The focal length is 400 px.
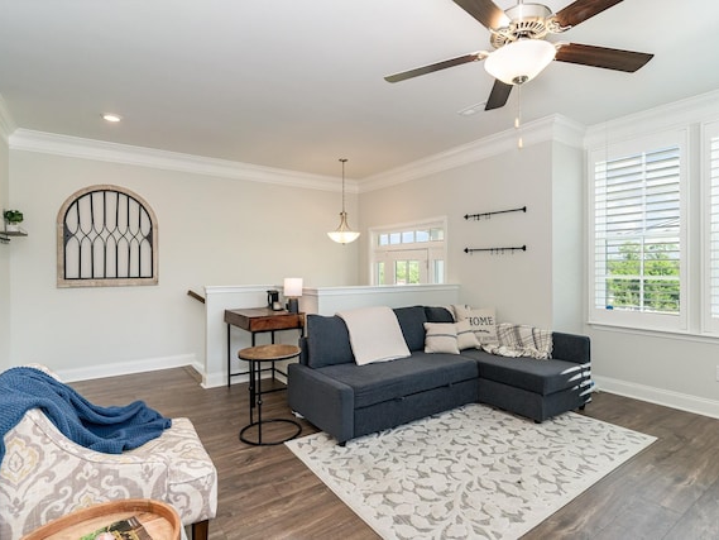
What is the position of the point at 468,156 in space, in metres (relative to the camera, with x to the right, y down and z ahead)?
(1.34, -1.40, 4.88)

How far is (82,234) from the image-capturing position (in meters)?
4.85

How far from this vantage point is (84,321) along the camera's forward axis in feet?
15.8

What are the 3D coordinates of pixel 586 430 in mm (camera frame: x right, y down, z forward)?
(1817, 1280, 3144)

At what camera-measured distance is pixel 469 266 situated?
4918mm

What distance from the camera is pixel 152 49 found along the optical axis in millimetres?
2756

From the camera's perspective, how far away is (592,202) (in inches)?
168

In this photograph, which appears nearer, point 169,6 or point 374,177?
point 169,6

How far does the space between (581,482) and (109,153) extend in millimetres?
5708

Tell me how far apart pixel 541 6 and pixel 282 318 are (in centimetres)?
322

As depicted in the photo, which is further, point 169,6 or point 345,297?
point 345,297

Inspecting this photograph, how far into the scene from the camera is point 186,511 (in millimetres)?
1639

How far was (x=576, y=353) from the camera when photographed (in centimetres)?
357

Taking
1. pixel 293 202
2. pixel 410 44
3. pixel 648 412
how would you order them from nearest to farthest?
pixel 410 44
pixel 648 412
pixel 293 202

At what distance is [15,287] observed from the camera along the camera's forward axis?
449 cm

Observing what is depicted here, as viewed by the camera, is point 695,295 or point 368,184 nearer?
point 695,295

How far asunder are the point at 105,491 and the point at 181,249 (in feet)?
13.9

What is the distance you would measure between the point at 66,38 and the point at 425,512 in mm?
3610

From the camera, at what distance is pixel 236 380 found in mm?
4632

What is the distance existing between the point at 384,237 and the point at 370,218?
0.43 m

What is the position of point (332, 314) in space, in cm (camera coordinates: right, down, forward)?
(-27, 45, 414)

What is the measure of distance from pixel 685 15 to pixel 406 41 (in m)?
1.63

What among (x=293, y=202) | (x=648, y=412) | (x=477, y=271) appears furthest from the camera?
(x=293, y=202)
